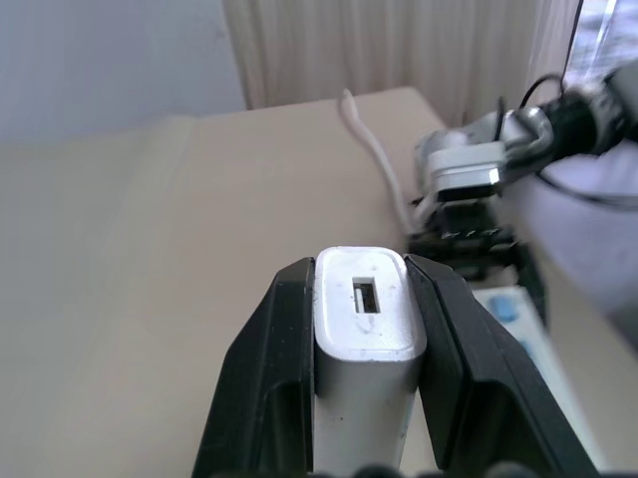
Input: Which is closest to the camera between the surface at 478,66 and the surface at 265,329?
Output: The surface at 265,329.
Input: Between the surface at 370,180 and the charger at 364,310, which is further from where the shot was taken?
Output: The surface at 370,180.
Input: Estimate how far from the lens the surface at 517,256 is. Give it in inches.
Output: 10.9 inches.
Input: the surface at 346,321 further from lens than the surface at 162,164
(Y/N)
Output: N.
